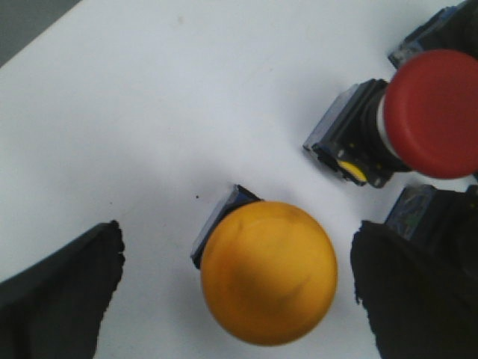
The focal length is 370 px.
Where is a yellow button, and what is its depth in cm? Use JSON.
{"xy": [269, 262], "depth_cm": 9.8}
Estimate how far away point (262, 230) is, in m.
0.098
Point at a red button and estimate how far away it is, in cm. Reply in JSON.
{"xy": [430, 106], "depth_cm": 10.6}
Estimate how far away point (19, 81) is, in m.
0.162
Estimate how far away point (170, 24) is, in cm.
17.3
